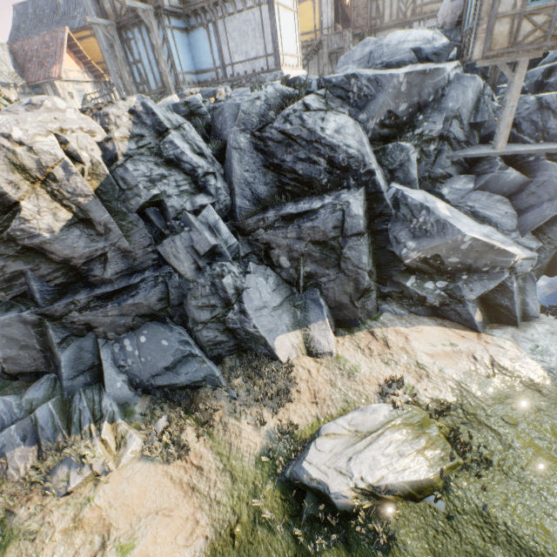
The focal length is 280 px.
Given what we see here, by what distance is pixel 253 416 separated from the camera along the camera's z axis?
25.7 feet

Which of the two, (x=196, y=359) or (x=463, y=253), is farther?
(x=463, y=253)

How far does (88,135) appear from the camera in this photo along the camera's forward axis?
23.9 ft

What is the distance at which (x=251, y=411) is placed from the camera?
780 cm

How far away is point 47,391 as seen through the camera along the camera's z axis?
8.48m

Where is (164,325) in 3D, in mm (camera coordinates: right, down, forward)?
(-3647, 1512, 8875)

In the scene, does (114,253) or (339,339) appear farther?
(339,339)

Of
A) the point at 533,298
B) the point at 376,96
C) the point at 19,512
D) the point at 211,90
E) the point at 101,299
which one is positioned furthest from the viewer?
the point at 533,298

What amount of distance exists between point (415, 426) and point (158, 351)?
7.62 m

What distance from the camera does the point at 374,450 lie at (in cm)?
669

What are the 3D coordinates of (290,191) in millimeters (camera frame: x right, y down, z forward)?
(405, -3015, 9602)

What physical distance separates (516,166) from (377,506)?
43.1ft

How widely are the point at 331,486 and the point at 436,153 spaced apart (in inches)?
476

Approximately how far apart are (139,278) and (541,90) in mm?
18021

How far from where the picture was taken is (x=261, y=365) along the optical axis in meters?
8.73

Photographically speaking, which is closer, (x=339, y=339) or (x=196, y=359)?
(x=196, y=359)

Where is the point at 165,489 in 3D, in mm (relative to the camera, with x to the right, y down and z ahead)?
(-2638, 4941, 6520)

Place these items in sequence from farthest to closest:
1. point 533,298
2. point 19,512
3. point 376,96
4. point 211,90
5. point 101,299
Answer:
point 533,298, point 211,90, point 376,96, point 101,299, point 19,512

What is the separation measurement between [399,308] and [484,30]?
31.6 ft

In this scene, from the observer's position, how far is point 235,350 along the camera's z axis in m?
9.17

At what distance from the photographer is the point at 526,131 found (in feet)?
36.9

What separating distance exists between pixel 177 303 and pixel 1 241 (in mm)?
4619

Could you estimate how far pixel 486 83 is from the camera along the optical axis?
12.5 metres
